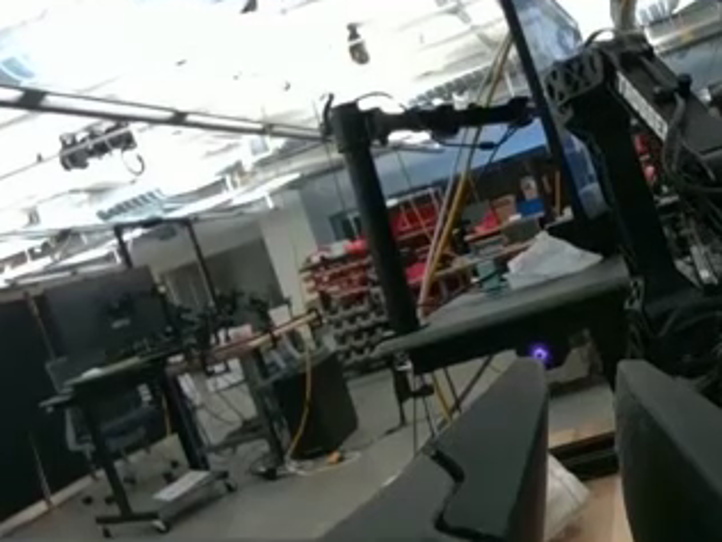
Question: The point at <53, 504> closer than the point at <579, 325>? Write 1 for yes and 0 for no.
Answer: 0

Question: i need the depth for the point at <218, 380>
Answer in meters. Round it.
Answer: 4.4 meters

Question: In the actual world, the point at <35, 433> is how far from the point at <270, 99>? Answer in meters. Round it.
Answer: 2.4 meters

